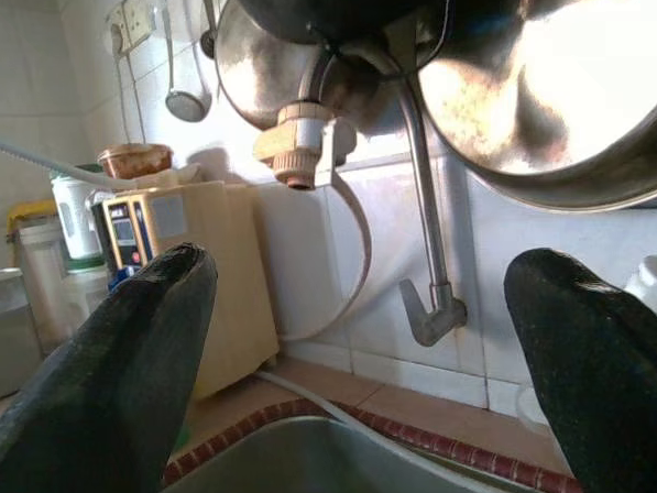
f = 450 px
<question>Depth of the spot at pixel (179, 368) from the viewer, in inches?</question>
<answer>3.0 in.</answer>
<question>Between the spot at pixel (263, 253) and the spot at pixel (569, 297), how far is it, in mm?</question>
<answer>612 mm.</answer>
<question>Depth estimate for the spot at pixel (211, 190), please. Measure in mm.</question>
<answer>583 mm.</answer>
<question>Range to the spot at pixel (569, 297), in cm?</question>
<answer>7.7 cm.</answer>
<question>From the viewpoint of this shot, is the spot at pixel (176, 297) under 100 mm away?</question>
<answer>Yes.</answer>
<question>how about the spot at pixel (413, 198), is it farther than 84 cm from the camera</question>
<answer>No.</answer>
